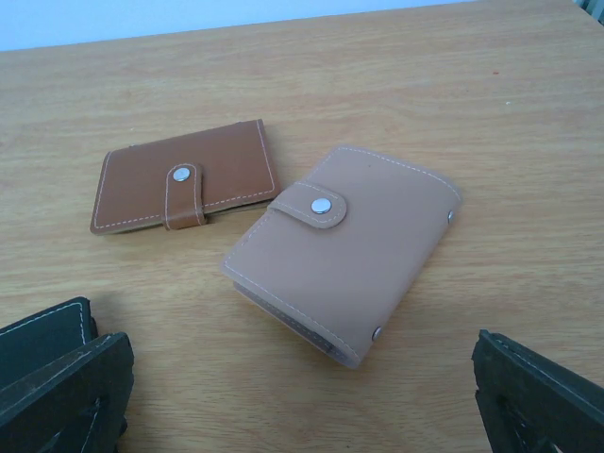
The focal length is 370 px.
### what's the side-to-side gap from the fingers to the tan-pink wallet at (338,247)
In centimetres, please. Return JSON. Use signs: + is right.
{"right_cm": 1.7}

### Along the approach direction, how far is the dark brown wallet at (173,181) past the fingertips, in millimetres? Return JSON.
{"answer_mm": 127}

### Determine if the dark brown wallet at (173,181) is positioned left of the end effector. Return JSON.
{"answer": true}

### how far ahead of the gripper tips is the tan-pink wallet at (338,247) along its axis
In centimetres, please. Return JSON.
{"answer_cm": 7.9}

